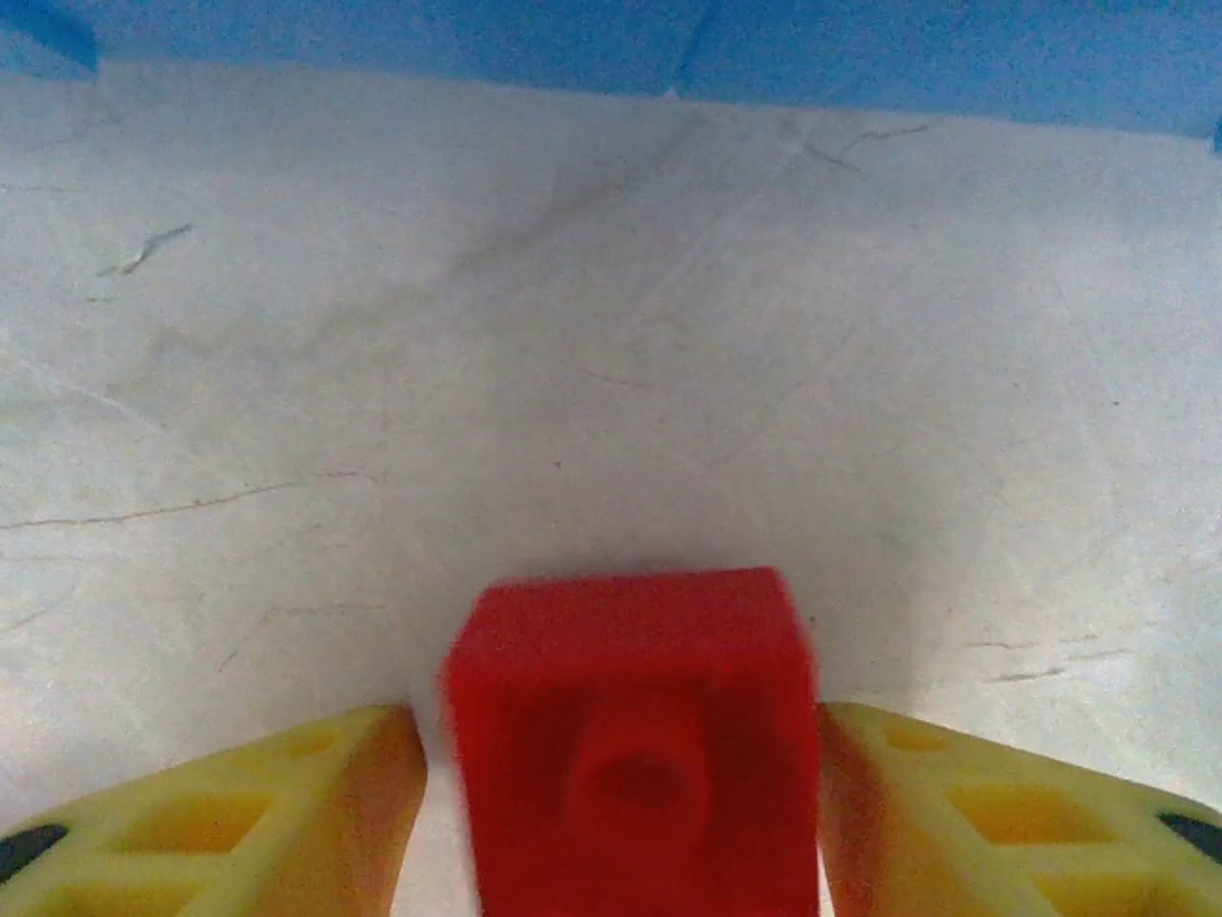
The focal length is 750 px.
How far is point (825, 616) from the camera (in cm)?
8.9
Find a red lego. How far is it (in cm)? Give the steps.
Position in the image: (634, 711)
Endpoints: (455, 743), (816, 743)
Size in the image = 816 - 455 = 361 px
Actual size: about 3.3 cm
Distance from the camera = focal length * actual size / size in the image = 750 * 3.3 / 361 = 6.9 cm
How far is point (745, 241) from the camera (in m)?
0.079
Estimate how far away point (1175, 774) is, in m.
0.096
